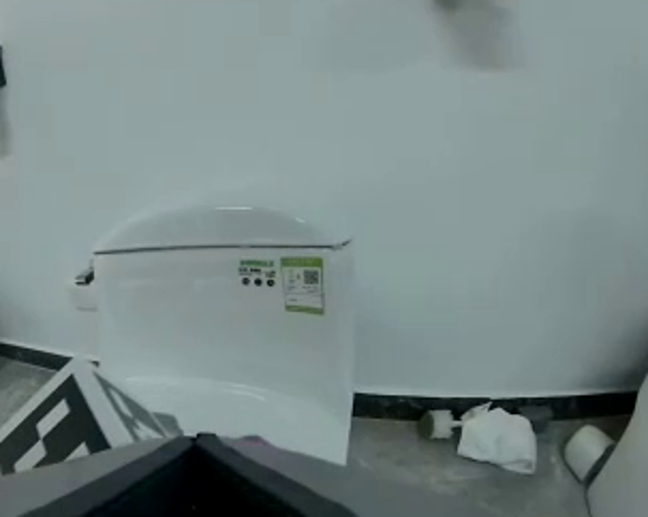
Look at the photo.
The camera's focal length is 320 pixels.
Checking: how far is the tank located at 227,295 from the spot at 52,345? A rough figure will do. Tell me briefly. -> About 95 centimetres.
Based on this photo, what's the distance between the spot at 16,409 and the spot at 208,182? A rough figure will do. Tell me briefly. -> Close to 100 centimetres.
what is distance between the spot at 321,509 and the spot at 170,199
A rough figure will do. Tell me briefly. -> Roughly 69 centimetres in a straight line.
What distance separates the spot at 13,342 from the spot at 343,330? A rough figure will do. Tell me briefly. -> Best guess: 131 centimetres.
